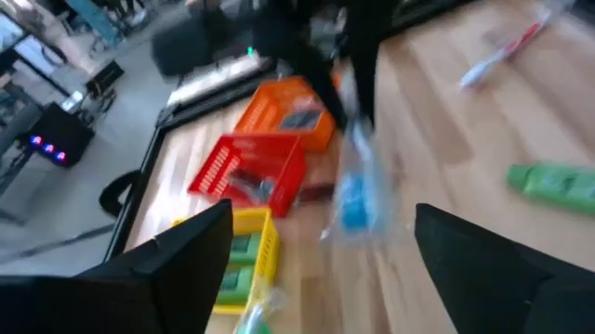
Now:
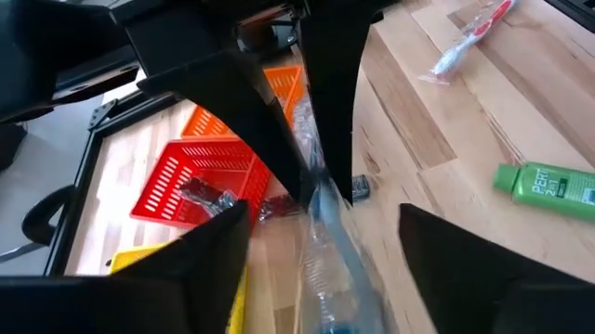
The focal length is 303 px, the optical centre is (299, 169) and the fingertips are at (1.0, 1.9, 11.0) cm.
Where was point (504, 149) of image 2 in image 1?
[520, 151]
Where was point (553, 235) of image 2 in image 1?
[557, 228]
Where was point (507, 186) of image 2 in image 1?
[517, 183]
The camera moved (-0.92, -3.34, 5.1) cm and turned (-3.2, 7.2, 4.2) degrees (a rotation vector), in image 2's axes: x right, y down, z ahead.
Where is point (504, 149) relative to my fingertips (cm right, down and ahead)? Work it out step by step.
Same point in image 1: (520, 151)
Lens distortion: small
With the camera's turn undone = (520, 151) rotated by (3.2, -7.2, -4.2) degrees = (465, 122)
Shift in x = 465 - 504 = -39 px
Pixels from centre = 465 - 299 = 166 px
Depth = (focal length * move right - pixels from centre * move ahead) / shift = (303 * (-0.92) - 166 * 5.1) / (-39) = (-278.76 - 846.6) / (-39) = -1125.36 / (-39) = 28.9 cm
Right of the camera: about 19.8 cm
Down from the camera: about -2.0 cm
Offset = (right, down, depth) - fingertips = (19.8, -2.0, 28.9) - (1.0, 1.9, 11.0) = (18.8, -3.9, 17.9) cm
If I closed now, would that point be between the fingertips? no
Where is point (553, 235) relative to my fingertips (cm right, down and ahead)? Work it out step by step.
Same point in image 1: (557, 228)
Lens distortion: small
With the camera's turn undone = (557, 228) rotated by (3.2, -7.2, -4.2) degrees = (498, 190)
Shift in x = 498 - 553 = -55 px
Pixels from centre = 498 - 299 = 199 px
Depth = (focal length * move right - pixels from centre * move ahead) / shift = (303 * (-0.92) - 199 * 5.1) / (-55) = (-278.76 - 1014.9) / (-55) = -1293.66 / (-55) = 23.5 cm
Right of the camera: about 20.1 cm
Down from the camera: about 5.2 cm
Offset = (right, down, depth) - fingertips = (20.1, 5.2, 23.5) - (1.0, 1.9, 11.0) = (19.1, 3.3, 12.5) cm
If I closed now, would that point be between the fingertips? no
